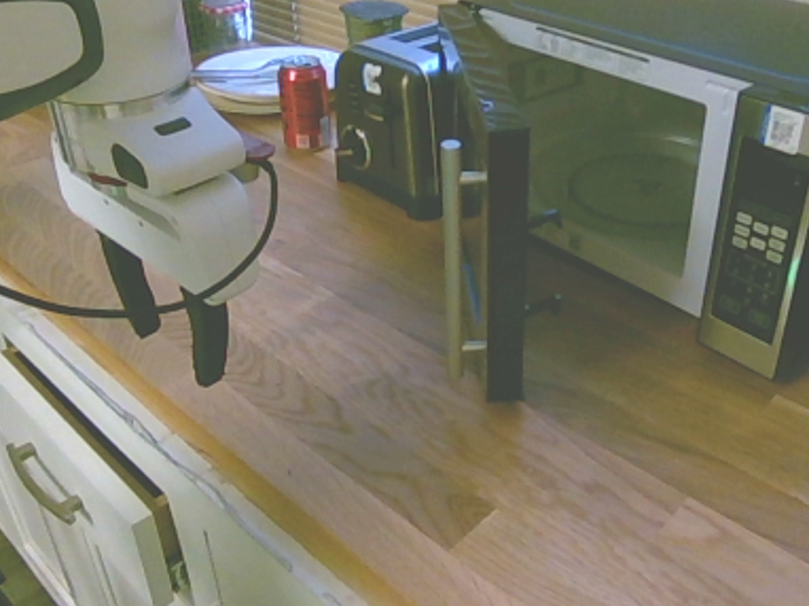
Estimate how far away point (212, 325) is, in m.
0.575
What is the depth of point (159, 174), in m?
0.474
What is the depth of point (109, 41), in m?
0.460
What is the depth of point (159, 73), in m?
0.498
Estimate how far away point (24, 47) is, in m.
0.418
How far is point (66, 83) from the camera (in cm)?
44.2
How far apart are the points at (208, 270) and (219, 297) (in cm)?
2.3
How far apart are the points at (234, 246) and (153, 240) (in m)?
0.068
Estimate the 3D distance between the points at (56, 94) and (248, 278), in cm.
15.4
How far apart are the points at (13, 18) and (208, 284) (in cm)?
18.1
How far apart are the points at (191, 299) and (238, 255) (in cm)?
6.5
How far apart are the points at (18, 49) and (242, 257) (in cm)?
16.9
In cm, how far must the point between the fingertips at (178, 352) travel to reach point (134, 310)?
4.8
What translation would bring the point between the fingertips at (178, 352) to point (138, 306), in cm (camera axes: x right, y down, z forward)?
-3.3, -3.5, 0.6
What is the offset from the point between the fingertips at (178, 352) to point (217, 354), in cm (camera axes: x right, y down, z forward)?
4.1, -0.4, -3.9
